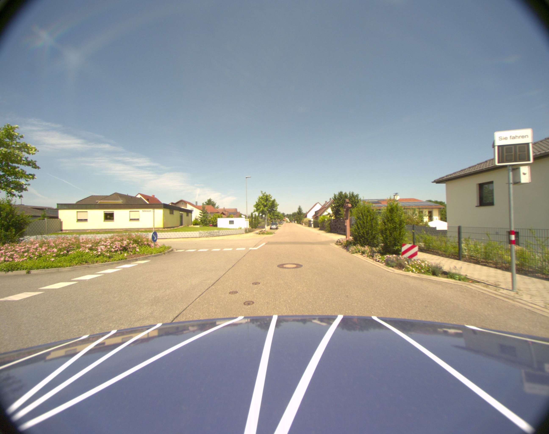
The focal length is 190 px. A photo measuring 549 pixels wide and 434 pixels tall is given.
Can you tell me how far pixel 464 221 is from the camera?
12.5 metres

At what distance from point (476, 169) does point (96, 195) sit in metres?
60.1

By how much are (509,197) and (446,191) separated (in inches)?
149

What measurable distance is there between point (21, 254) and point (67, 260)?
1849 mm

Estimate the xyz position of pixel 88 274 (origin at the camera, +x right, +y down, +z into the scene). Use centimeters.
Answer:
(-669, 196, 687)

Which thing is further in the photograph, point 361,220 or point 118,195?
point 118,195

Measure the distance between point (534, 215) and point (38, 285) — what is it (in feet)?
64.0

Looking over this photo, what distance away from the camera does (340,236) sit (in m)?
20.3

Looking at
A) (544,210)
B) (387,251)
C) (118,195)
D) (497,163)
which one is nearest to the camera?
(497,163)

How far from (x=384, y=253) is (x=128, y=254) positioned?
37.2 ft

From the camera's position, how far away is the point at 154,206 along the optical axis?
2564 cm

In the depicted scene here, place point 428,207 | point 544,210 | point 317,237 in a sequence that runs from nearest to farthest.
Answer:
point 544,210 → point 317,237 → point 428,207

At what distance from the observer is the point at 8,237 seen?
29.7 feet

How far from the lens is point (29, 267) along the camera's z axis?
6.71 meters

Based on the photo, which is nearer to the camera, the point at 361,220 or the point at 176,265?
the point at 176,265

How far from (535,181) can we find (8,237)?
24825 millimetres

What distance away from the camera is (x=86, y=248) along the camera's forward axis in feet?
27.3

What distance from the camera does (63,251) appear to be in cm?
790

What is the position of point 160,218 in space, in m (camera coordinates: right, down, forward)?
(-15.38, -0.06, 25.85)

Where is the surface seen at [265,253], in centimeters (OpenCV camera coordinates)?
(-54, 177, 980)

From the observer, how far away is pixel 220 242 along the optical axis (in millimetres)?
17038

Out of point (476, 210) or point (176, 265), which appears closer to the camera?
point (176, 265)

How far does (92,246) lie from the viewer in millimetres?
8461
